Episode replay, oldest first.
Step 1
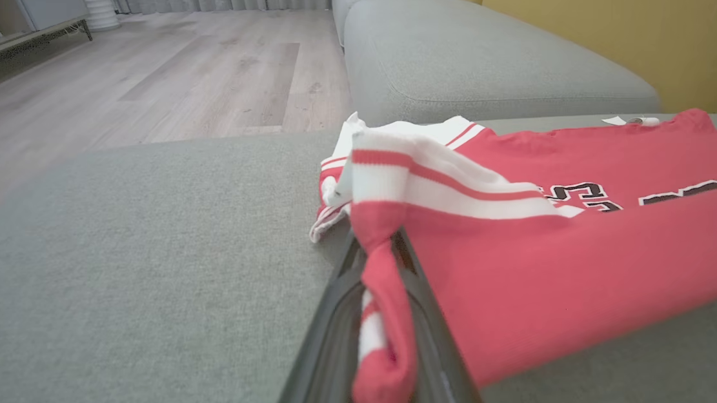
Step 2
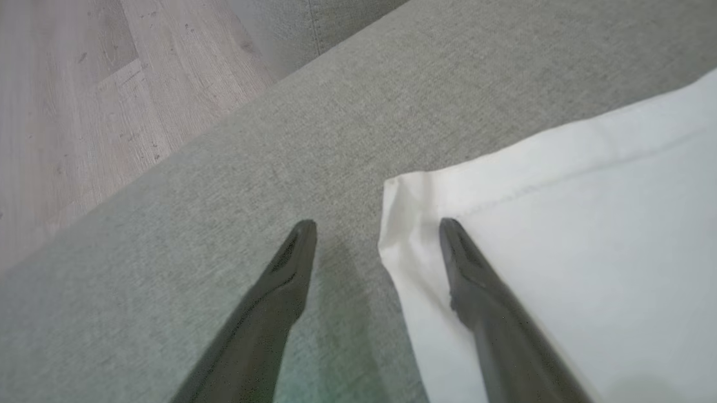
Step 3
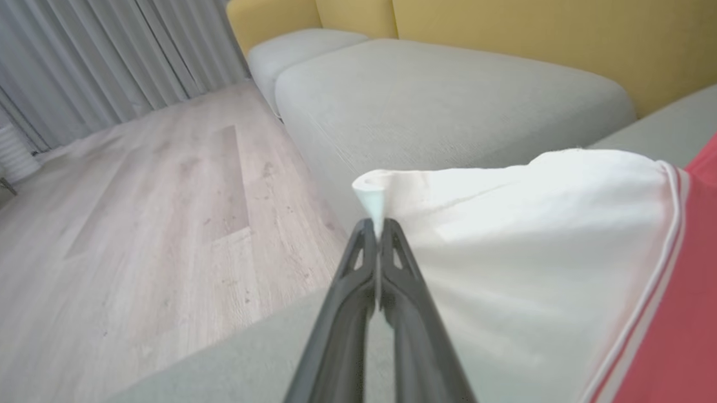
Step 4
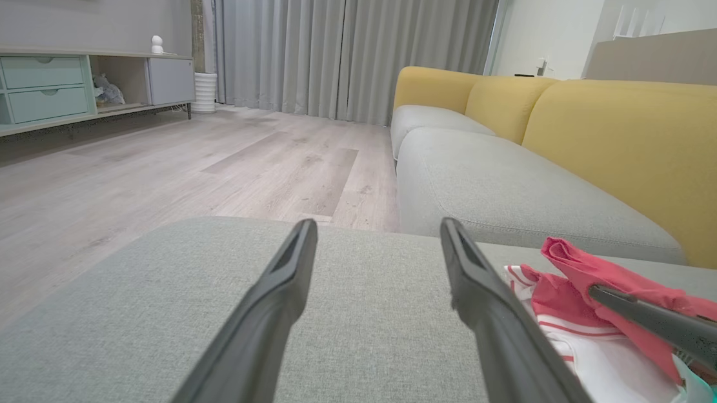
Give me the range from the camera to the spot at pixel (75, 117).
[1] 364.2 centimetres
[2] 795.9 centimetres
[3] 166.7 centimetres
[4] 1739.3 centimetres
[3] 166.7 centimetres
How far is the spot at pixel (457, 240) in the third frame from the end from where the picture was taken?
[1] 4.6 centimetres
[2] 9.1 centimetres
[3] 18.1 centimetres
[2] 9.1 centimetres
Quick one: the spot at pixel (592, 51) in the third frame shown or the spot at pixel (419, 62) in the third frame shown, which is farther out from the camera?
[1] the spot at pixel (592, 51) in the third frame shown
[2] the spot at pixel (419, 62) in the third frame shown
[2] the spot at pixel (419, 62) in the third frame shown
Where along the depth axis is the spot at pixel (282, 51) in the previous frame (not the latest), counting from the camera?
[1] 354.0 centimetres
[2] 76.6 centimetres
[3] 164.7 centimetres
[3] 164.7 centimetres
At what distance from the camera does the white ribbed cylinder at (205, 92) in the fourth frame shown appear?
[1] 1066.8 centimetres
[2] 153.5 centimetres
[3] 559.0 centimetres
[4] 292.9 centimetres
[4] 292.9 centimetres
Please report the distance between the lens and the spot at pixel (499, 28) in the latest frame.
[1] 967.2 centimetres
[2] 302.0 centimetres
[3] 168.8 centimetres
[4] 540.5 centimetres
[2] 302.0 centimetres
